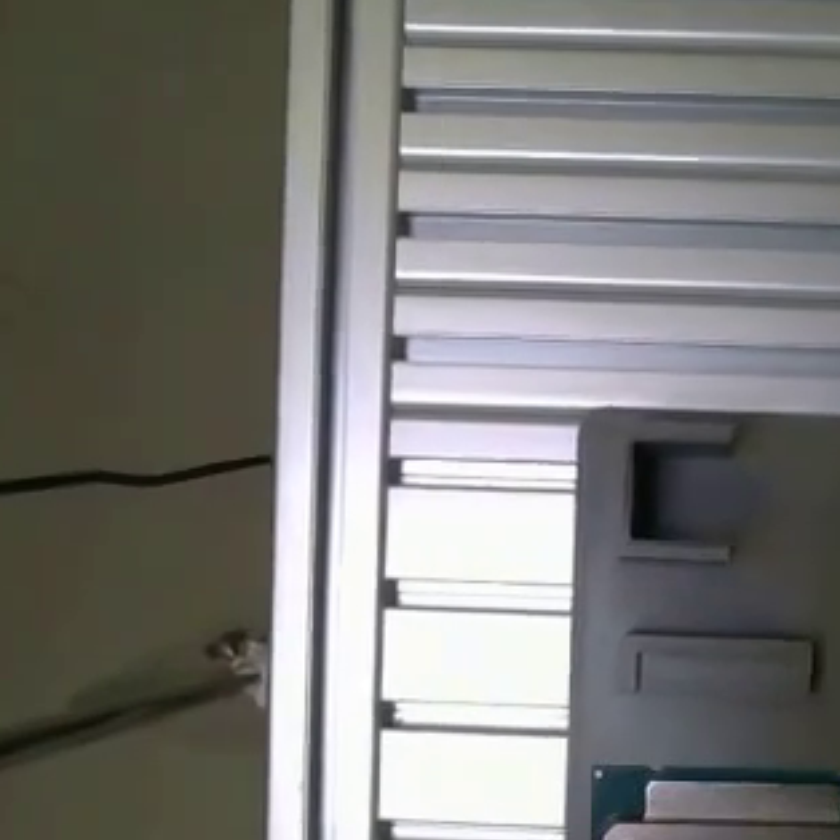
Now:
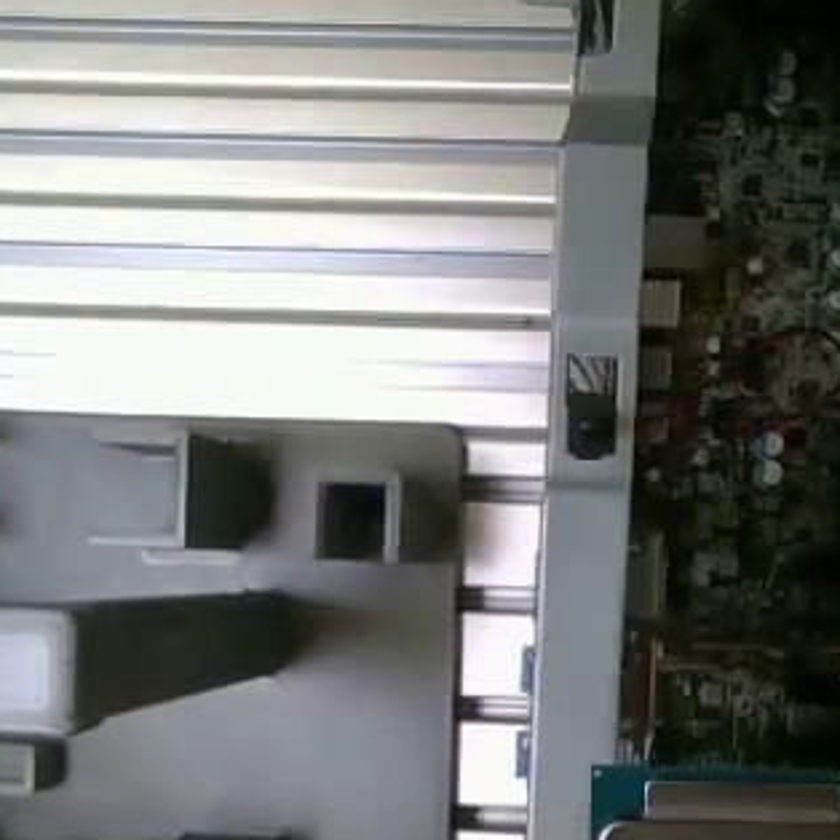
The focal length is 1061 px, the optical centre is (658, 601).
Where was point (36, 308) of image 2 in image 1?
[781, 298]
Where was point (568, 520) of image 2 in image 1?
out of view
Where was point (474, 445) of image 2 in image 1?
out of view
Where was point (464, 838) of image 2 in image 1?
out of view
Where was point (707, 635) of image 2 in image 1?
out of view
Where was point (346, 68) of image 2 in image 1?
out of view
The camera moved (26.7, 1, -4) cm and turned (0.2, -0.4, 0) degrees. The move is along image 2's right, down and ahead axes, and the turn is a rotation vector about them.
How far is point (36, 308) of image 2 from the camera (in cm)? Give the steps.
In image 1: (781, 298)
Lens distortion: small
Without the rotation = (781, 298) rotated by (-0.2, 0.4, 0) degrees = (788, 302)
Shift in x = 788 - 36 = 752 px
Pixels from centre = 788 - 658 = 130 px
Depth = (focal length * move right - pixels from centre * move ahead) / shift = (1061 * 26.7 - 130 * (-4)) / 752 = (28328.7 - (-520)) / 752 = 28848.7 / 752 = 38.4 cm
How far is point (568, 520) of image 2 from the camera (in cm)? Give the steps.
In image 1: out of view, so can't triangulate
Estimated depth ~ 20.3 cm
